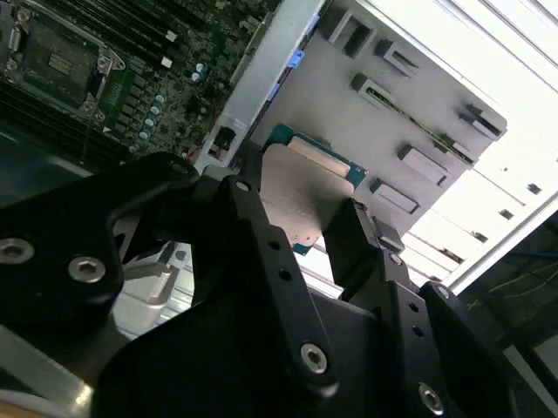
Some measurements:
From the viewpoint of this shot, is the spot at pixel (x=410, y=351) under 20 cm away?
yes
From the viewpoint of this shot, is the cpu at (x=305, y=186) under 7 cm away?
no
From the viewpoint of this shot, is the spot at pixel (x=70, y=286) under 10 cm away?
yes
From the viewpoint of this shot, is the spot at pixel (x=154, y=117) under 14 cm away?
no
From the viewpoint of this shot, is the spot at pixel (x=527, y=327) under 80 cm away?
no
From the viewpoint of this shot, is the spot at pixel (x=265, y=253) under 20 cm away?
yes
